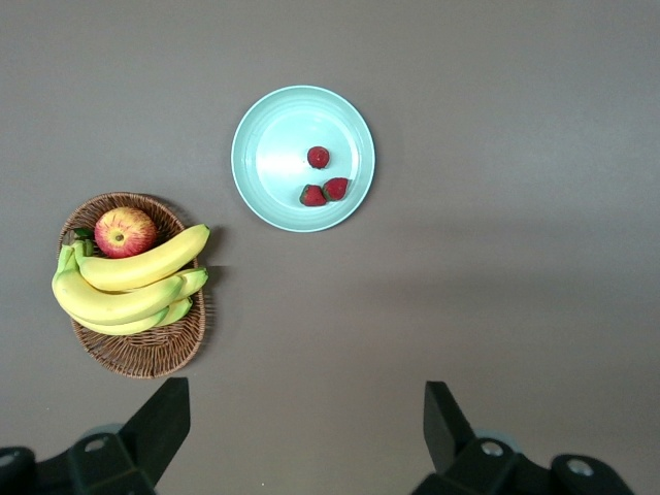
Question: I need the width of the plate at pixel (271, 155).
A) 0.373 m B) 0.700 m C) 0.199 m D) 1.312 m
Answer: C

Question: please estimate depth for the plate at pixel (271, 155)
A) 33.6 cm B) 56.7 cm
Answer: B

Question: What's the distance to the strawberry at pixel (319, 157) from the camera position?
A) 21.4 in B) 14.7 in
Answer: A

